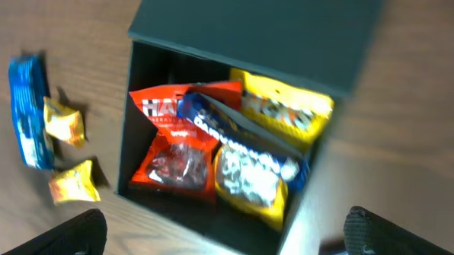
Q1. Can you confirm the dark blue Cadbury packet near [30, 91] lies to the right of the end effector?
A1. No.

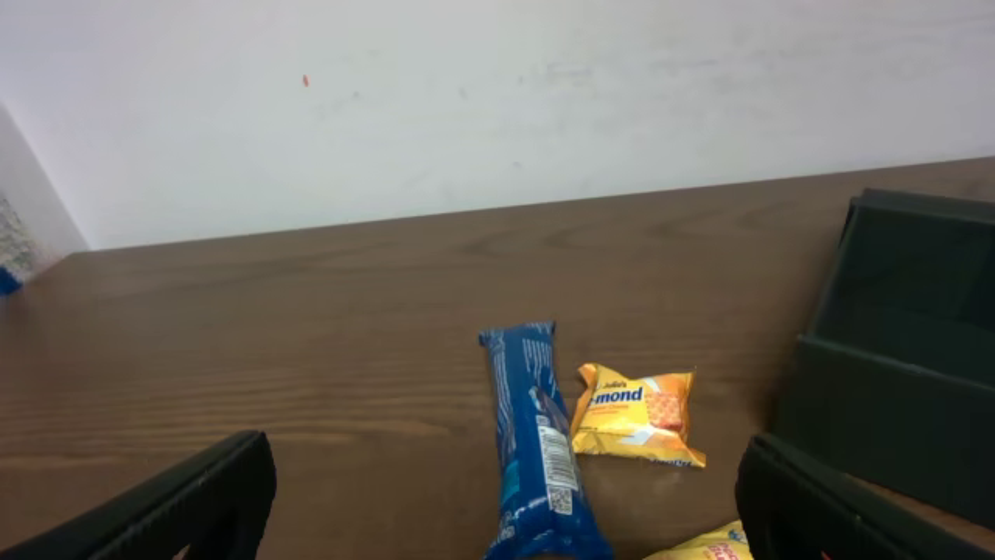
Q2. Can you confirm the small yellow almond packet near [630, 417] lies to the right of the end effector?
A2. Yes.

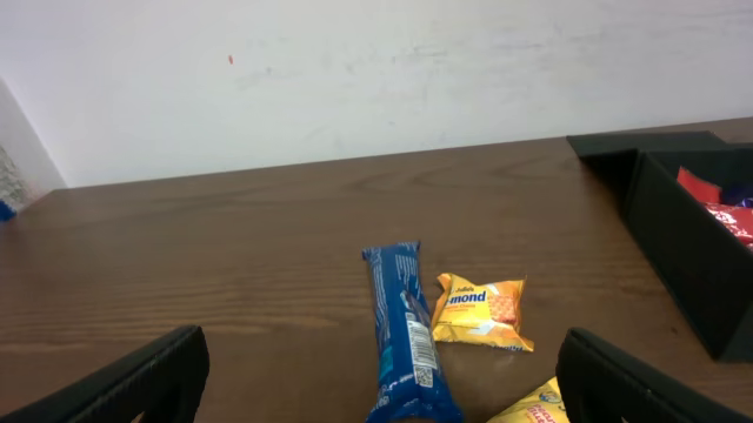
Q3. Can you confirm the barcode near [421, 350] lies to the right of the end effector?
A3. Yes.

